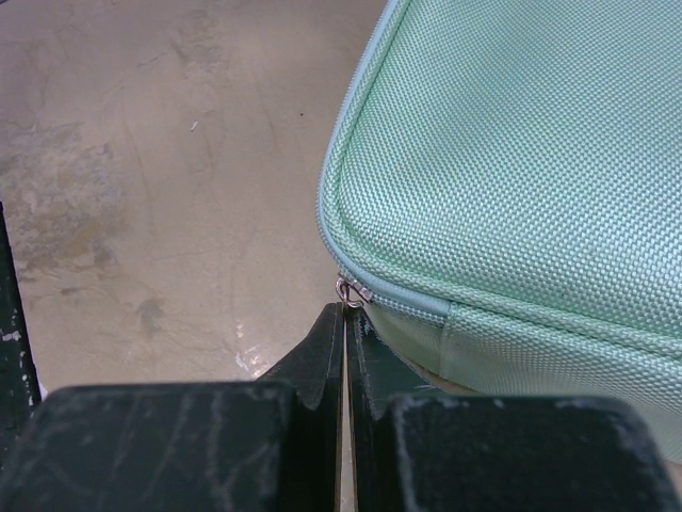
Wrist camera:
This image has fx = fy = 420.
Q1. Quick one: depth of the spot at pixel 232,482?
A1. approx. 2.9 cm

Q2. Tell me how far into the scene the spot at pixel 260,361 sits, measured from the camera.
A2. approx. 20.8 cm

Q3. At what distance from the camera does the spot at pixel 336,65 appear?
A3. approx. 28.5 cm

Q4. I want to know how far the spot at pixel 437,233 is from the camera.
A4. approx. 11.6 cm

Q5. What's the depth of the spot at pixel 200,326 in this frame?
A5. approx. 22.2 cm

Q6. Depth reading at the spot at pixel 337,251?
A6. approx. 12.4 cm

Q7. In three-dimensional space, how far apart are the spot at pixel 337,251 and the spot at pixel 336,65?
A7. approx. 20.7 cm

